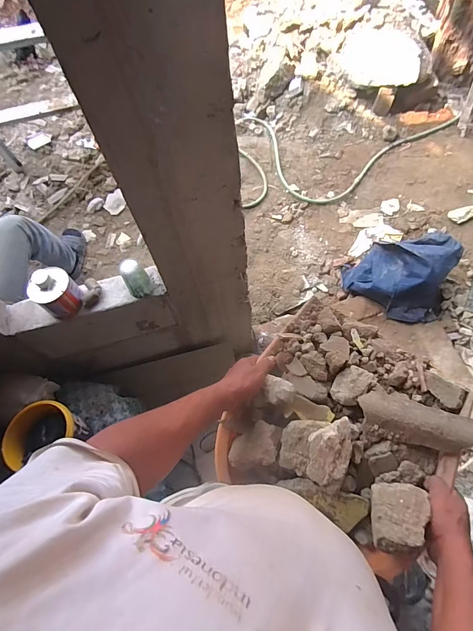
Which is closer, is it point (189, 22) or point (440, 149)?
point (189, 22)

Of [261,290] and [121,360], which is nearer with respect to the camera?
[121,360]

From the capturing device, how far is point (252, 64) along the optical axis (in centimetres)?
229.0

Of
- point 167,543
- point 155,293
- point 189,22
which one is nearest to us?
point 167,543

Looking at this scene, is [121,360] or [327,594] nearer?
[327,594]

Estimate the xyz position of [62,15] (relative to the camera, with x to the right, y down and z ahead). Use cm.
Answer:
(-19.1, -32.8, 37.0)

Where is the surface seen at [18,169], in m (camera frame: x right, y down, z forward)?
(-1.311, -0.885, 2.085)

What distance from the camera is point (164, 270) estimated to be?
0.844 metres

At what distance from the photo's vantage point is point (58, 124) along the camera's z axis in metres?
2.227

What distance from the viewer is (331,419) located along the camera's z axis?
0.603 m

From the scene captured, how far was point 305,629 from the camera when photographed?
225 mm

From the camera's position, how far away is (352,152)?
2063 mm

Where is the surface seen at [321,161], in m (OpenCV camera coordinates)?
(0.504, -0.917, 2.042)

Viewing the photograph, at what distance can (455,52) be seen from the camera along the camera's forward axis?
1.983 meters

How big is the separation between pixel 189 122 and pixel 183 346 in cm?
82.1

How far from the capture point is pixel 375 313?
1532 mm

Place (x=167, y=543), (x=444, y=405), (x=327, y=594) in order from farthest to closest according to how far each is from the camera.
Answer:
(x=444, y=405) → (x=327, y=594) → (x=167, y=543)

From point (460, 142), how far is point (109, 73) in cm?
228.0

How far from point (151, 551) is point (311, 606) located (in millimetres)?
116

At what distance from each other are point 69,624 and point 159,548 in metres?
0.058

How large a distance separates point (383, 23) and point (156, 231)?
2.220 meters

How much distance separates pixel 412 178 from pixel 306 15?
129.2 centimetres

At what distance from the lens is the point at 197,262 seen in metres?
0.860
